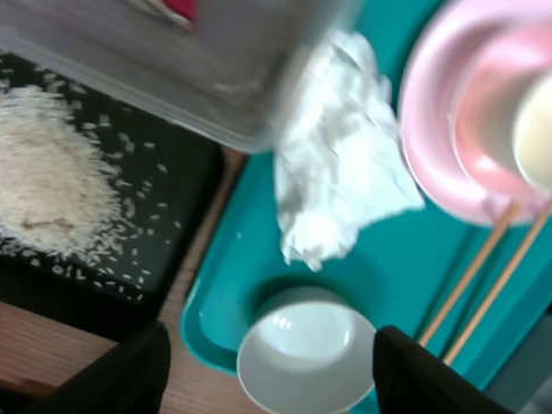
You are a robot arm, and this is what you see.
> Quick check: fingertips to the pink plate at (470, 18), along the approach axis, how far? In inches, please. Reply in plain English.
The pink plate at (470, 18) is 8.7 inches ahead.
> Lateral offset direction of the pink plate at (470, 18) relative to the TCP: left or right? Reply in plain English.
Should be right.
> how far sideways is the white napkin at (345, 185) from the tool tip
In inches, please. Reply in plain English.
2.2 inches right to line up with the white napkin.
> What direction, left or right, puts the gripper in line with the teal tray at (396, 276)? Reply in plain English.
That's right.
> How far ahead of the fingertips is the teal tray, measured along the gripper's pointing direction? In inches, please. Reply in plain English.
About 8.0 inches, forward only.
